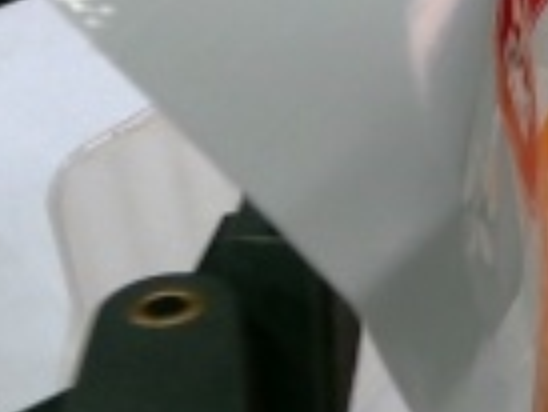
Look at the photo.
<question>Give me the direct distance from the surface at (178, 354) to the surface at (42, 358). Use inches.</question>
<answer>8.2</answer>
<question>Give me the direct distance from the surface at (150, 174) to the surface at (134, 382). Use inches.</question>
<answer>5.2</answer>
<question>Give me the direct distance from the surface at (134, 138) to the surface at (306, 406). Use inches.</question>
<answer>4.7</answer>
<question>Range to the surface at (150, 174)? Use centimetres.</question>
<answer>19.6</answer>
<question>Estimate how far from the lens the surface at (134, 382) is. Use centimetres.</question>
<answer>6.6</answer>
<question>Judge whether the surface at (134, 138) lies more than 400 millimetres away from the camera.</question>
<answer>no</answer>
